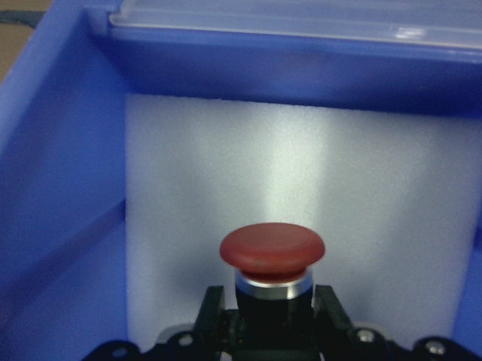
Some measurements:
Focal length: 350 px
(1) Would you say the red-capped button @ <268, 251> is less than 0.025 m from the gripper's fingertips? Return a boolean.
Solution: false
